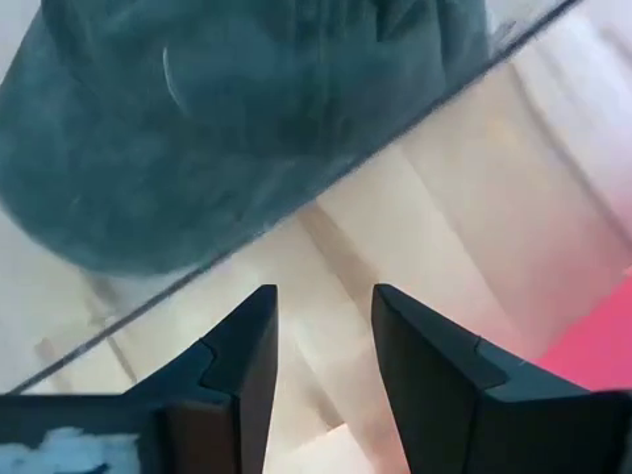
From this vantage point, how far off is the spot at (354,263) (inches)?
Depth: 7.8 inches.
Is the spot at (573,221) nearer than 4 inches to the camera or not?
no
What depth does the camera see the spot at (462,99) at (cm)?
The spot at (462,99) sits about 18.7 centimetres away.
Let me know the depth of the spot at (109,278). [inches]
8.5 inches or so.
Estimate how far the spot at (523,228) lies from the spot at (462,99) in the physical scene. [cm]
I'd say 6.1 centimetres.
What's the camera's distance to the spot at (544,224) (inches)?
About 7.3 inches from the camera.
